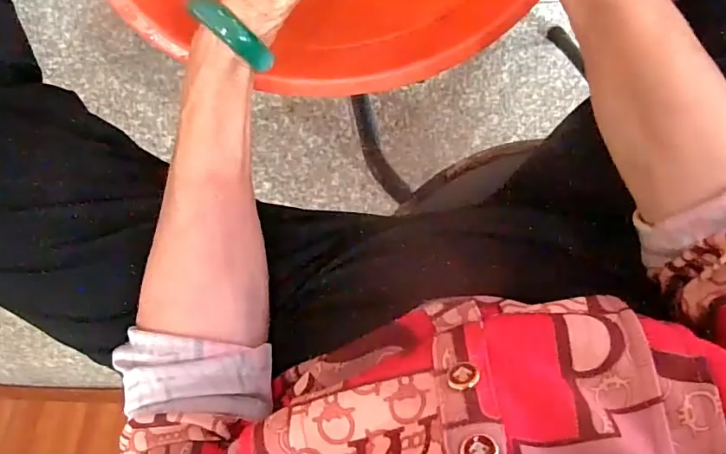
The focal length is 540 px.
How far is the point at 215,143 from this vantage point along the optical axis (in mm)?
276

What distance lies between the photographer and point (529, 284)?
29.5cm

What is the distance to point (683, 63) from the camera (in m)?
0.196

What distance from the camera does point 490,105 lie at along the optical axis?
664 millimetres

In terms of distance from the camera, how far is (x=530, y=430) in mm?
166

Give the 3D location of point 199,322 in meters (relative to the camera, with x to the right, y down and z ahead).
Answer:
(-0.087, 0.052, 0.273)

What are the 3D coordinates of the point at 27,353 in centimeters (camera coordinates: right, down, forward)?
(-69.1, 27.7, 93.2)

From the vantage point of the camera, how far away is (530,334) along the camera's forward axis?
200 millimetres

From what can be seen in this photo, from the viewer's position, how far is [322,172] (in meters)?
0.710

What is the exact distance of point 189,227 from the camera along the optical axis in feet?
0.896

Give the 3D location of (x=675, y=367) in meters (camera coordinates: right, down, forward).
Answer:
(0.117, 0.054, 0.170)

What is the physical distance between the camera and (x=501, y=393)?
17.9 centimetres
